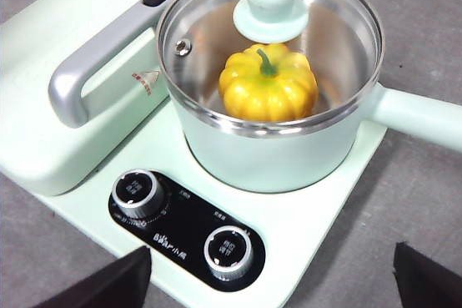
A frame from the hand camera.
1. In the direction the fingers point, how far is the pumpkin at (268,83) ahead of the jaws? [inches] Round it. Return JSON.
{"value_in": 7}
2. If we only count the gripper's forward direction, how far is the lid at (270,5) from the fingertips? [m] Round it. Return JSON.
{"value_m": 0.14}
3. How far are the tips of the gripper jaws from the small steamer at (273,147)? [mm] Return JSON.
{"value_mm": 126}
